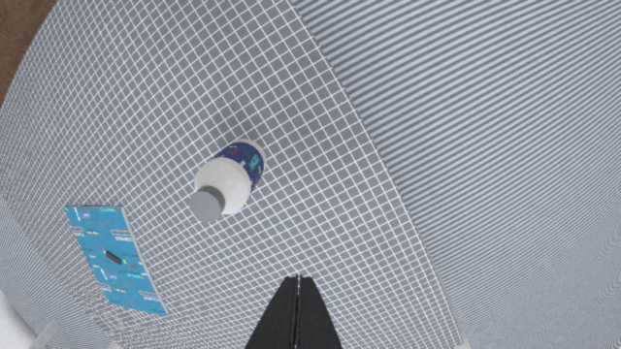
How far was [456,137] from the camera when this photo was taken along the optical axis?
0.935m

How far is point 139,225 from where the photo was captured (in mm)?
405

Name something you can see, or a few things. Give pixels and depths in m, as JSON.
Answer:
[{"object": "plug", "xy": [113, 257], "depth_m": 0.418}, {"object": "bottle", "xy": [227, 179], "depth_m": 0.251}]

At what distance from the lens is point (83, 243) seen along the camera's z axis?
424 mm

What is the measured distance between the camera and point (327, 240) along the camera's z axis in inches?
15.21

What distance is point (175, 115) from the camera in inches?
13.22

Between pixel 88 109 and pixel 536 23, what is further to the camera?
pixel 536 23

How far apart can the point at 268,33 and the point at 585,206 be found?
5.501 feet

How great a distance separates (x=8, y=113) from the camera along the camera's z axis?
13.71 inches

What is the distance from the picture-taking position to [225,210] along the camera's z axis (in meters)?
0.256

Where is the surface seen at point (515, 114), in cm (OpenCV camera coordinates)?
(78.9, -22.9, 88.1)

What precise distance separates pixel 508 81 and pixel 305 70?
3.092 feet

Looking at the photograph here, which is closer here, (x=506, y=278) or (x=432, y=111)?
(x=432, y=111)

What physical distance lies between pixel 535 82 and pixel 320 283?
1.087 m

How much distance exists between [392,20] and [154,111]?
2.605ft

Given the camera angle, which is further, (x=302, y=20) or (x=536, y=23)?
(x=536, y=23)

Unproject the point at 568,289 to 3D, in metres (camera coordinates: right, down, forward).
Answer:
(1.662, 0.742, 1.193)

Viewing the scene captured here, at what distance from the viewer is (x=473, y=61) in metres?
0.833
